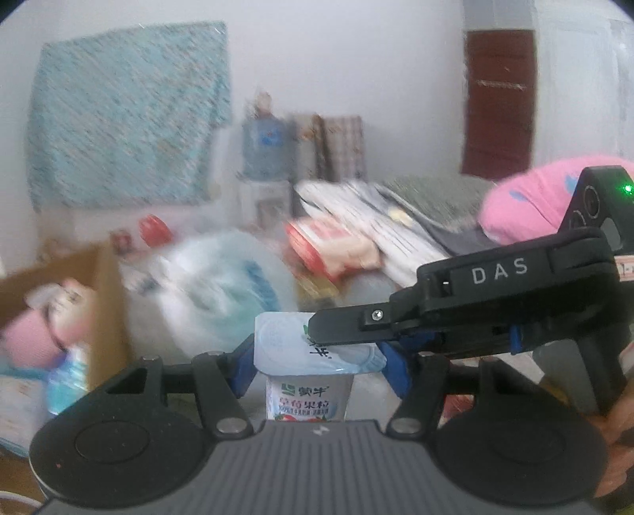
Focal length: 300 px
i need the depth for the pink pillow near (527, 201)
Report lengths in meters. -> 0.56 m
The white plastic bag near (222, 289) is less than 0.6 m from camera, true? True or false? -> True
closer one? the surface at (289, 202) / the surface at (375, 159) -> The surface at (289, 202)
what depth is the surface at (202, 218) at
Report lengths in meters. -> 1.74 m
